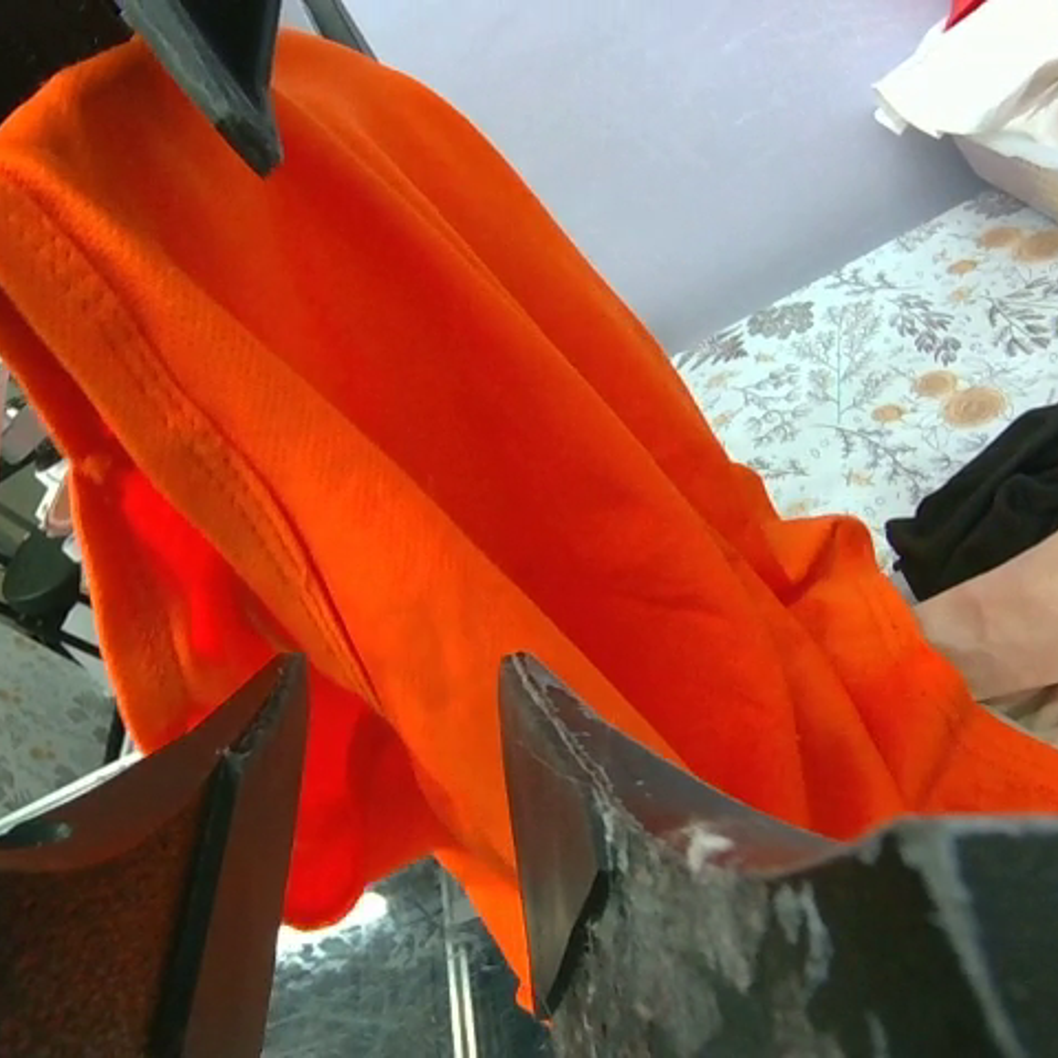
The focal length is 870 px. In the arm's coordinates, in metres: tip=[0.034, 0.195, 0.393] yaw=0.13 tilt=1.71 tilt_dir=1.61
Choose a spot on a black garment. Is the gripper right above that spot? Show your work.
Black garment: pixel (1039, 474)
Spot straight below the gripper: (402, 646)
Gap right in the image: about 0.178 m
Gap up in the image: about 0.220 m
Image right, in the arm's axes = (cos(yaw), sin(yaw)) = (cos(0.13), sin(0.13)) = (0.992, 0.130)
Image up, in the arm's axes = (-sin(yaw), cos(yaw)) = (-0.130, 0.992)
Move = gap right * image right + gap up * image up = 0.178 * (0.992, 0.130) + 0.220 * (-0.130, 0.992) = (0.148, 0.241) m
Target = tip + move = (0.034, 0.195) + (0.148, 0.241) = (0.182, 0.436) m
Distance to move = sqrt(0.148^2 + 0.241^2) = 0.283 m
Lined up (within 0.02 m)? 0.283 >= 0.02, so no
